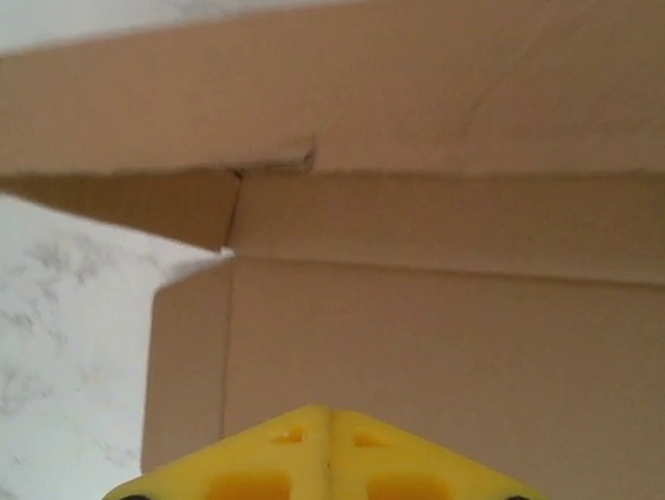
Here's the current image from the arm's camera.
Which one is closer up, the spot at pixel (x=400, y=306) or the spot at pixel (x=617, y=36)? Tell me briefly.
The spot at pixel (x=617, y=36), by the look of it.

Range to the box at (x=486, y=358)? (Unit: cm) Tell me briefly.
Somewhere near 27.9 centimetres.

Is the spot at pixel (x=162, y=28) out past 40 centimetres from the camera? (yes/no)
no

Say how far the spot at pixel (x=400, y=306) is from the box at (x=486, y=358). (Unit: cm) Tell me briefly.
~4.9 centimetres

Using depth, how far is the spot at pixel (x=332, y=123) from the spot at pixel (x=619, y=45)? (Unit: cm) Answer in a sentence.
It's about 6.5 centimetres.

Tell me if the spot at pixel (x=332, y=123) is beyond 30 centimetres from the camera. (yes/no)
no

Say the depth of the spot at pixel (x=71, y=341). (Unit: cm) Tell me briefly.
Roughly 40.4 centimetres.

